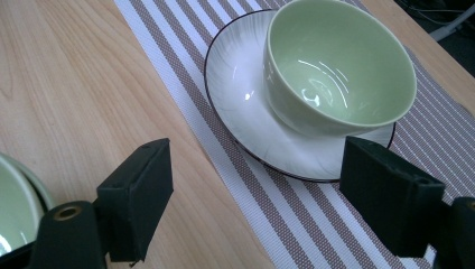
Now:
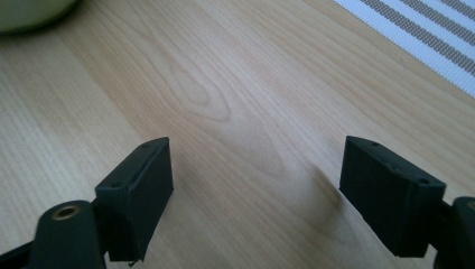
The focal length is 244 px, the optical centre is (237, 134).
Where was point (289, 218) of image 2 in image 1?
out of view
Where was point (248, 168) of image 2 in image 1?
out of view
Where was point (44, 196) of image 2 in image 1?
out of view
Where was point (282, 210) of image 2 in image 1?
out of view
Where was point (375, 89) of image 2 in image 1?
out of view
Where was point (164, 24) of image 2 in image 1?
out of view
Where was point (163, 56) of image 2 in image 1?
out of view
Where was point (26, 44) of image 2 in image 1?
out of view
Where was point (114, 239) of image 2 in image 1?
on the gripper
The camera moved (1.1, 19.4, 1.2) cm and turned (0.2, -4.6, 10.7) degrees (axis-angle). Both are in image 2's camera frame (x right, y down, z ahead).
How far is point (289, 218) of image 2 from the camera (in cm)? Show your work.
Match in image 1: out of view, so can't triangulate
Estimated depth ≈ 10.1 cm
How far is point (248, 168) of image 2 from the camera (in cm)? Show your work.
Match in image 1: out of view, so can't triangulate
Estimated depth ≈ 10.9 cm
